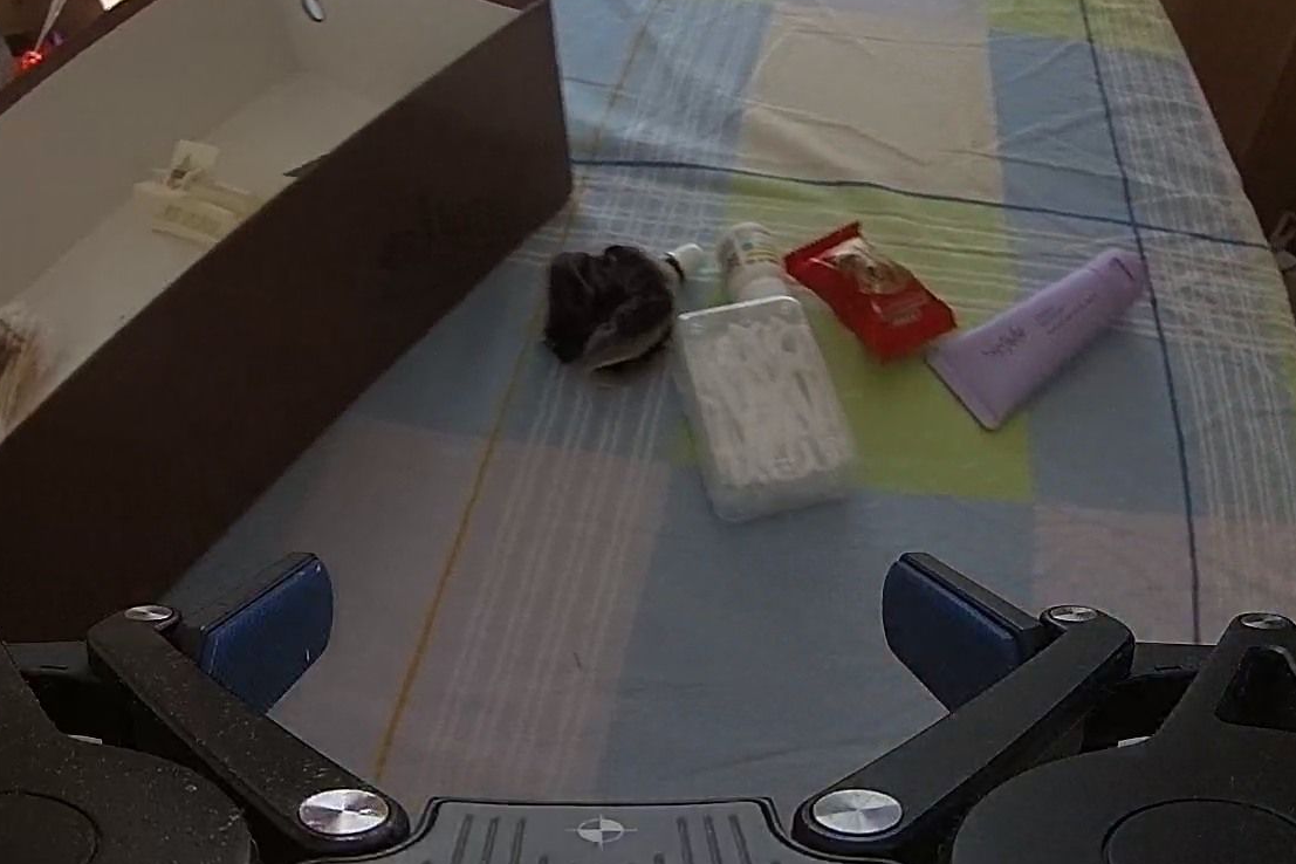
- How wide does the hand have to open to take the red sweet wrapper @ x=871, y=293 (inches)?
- 1.4 in.
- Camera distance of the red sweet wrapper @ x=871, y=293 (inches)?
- 14.2 in.
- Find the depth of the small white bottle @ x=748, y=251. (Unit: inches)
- 15.1 in.
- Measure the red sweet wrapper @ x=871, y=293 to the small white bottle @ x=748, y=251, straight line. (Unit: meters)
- 0.058 m.
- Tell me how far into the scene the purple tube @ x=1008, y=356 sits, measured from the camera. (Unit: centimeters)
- 35.1 cm.
